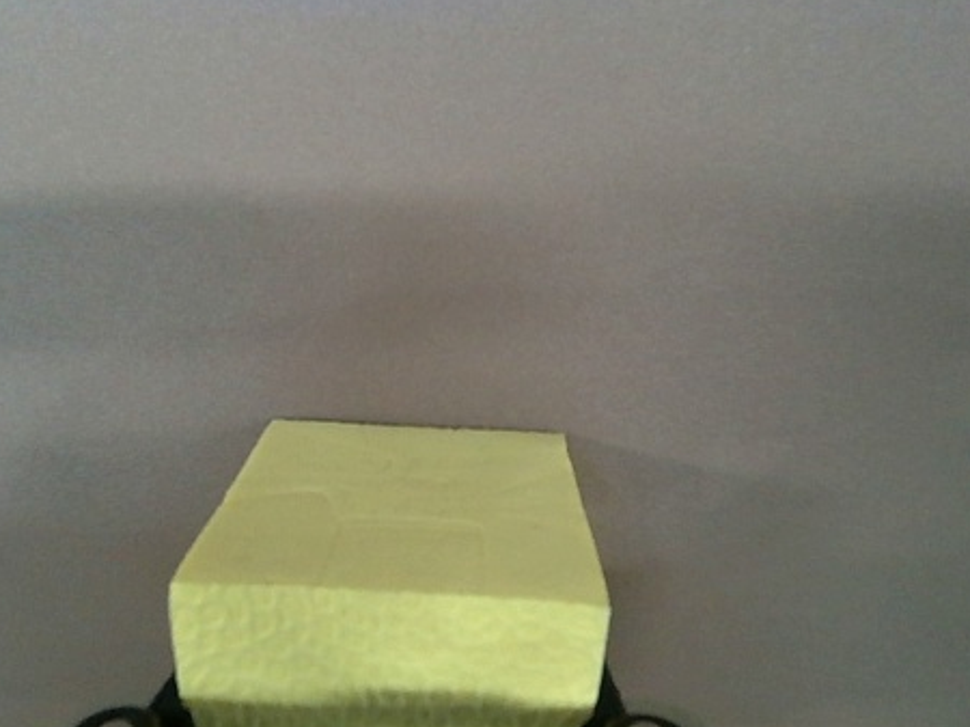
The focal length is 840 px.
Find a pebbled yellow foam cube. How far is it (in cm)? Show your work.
Location: (389, 596)
Opposite edges: (175, 646), (604, 646)
Size in the image = 604 − 175 = 429 px
Real size ≈ 6.0 cm
Distance = focal length × real size / size in the image = 840 × 6.0 / 429 = 11.7 cm
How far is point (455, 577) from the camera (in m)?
0.119
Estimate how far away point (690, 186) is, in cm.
15.2
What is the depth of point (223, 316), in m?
0.168
